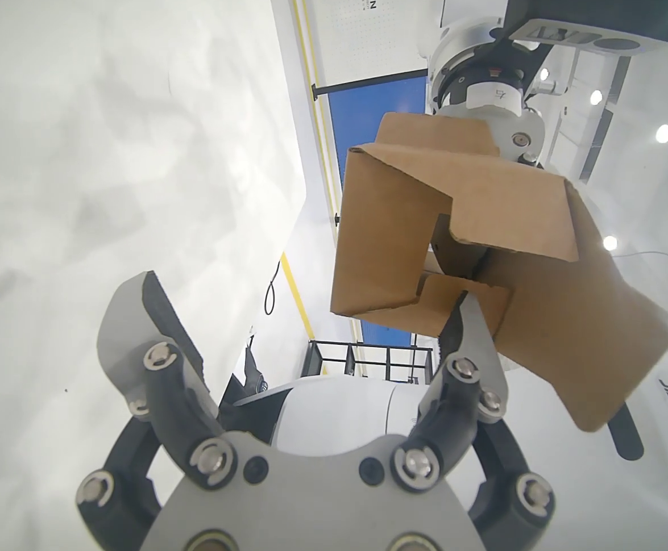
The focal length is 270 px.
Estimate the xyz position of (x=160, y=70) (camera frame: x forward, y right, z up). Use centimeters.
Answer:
(22.2, -15.3, 18.2)

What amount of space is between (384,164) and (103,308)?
21.0 cm

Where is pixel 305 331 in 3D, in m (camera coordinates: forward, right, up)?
(2.420, -0.260, -0.500)

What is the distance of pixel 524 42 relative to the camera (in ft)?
0.56

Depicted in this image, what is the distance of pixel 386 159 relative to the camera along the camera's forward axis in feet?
0.33

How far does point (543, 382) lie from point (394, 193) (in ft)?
1.25

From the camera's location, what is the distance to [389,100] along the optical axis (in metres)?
2.62

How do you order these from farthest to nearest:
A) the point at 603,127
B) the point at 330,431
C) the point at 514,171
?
1. the point at 603,127
2. the point at 330,431
3. the point at 514,171

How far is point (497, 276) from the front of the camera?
0.13 meters

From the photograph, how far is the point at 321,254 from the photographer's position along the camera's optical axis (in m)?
2.96

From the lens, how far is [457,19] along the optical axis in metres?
0.21

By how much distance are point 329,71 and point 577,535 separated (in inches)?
125.04

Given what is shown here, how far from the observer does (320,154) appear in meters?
3.01

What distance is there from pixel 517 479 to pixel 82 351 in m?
0.24

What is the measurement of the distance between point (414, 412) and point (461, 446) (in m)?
0.37

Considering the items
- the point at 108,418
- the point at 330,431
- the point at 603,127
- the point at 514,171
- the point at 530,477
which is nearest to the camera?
the point at 530,477

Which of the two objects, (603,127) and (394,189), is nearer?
(394,189)

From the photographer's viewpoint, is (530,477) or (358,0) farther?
(358,0)

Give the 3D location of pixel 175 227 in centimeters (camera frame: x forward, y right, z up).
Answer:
(24.9, -15.1, 4.6)

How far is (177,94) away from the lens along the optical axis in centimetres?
24.5

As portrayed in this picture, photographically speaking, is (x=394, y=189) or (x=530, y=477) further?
(x=394, y=189)

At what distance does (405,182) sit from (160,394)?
10.3cm

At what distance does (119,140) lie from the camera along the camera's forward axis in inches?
7.43
